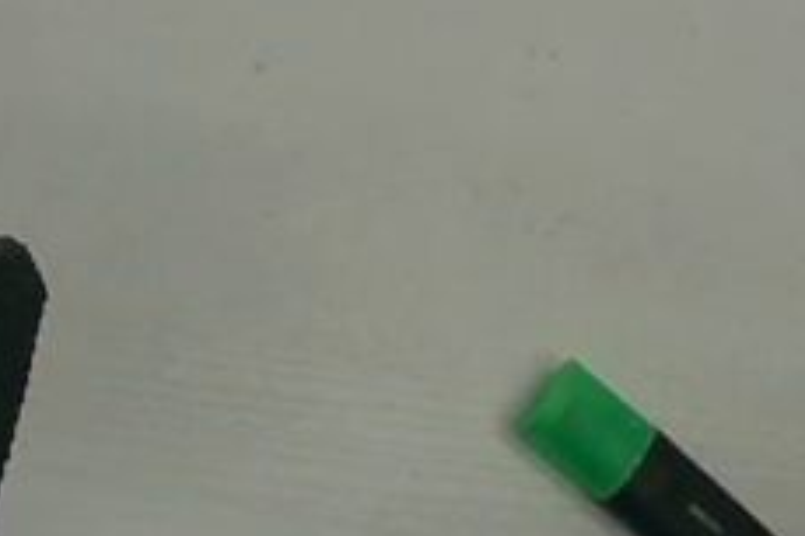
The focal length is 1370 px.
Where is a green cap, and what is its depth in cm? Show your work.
Location: (586, 429)
Edge pixels: (537, 390), (631, 469)
Size in pixels = sqrt((631 - 537)**2 + (469 - 390)**2) = 123 px
Physical size ~ 3.5 cm
Distance from the camera = focal length * physical size / size in pixels = 1370 * 3.5 / 123 = 39.0 cm
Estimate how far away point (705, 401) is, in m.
0.416
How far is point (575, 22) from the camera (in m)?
0.444
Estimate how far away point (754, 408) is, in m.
0.420
